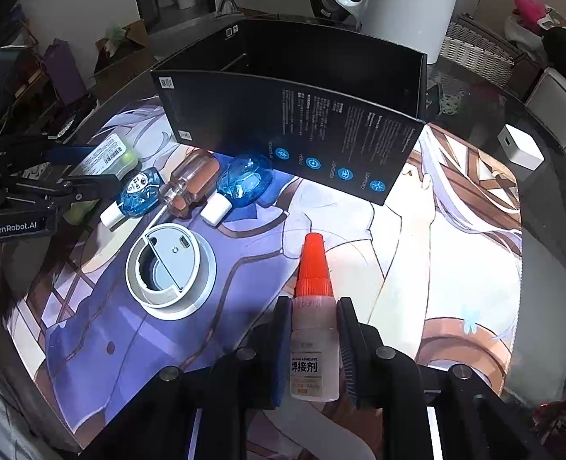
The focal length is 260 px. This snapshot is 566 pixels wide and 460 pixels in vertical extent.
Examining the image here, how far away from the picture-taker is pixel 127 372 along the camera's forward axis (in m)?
0.12

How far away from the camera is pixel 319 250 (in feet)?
0.44

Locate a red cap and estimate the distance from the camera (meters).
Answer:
[313,270], 0.121 meters

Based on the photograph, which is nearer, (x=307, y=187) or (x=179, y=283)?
(x=179, y=283)

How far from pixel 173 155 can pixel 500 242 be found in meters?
0.28

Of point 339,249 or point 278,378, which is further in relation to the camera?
point 339,249

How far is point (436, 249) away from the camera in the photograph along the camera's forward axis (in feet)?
0.48

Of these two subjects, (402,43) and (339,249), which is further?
(402,43)

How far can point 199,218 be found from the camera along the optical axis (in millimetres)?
163

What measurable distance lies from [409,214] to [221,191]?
0.411 ft

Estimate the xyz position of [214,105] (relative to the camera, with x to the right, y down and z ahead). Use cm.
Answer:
(-4.5, -7.9, 14.3)

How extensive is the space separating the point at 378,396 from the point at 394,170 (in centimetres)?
11.7

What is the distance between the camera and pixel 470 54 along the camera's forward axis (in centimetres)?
48.5

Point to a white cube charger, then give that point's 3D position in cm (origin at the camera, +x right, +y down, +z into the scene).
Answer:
(519, 148), at (25.4, -9.7, 17.7)

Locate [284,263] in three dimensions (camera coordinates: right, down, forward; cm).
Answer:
(0.1, 1.9, 14.6)

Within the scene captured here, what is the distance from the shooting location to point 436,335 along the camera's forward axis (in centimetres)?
12.1

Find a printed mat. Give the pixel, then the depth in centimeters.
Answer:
[446,245], 14.7 centimeters

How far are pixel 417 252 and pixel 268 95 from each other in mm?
130

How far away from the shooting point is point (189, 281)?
12.5cm

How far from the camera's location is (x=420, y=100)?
10.9 cm
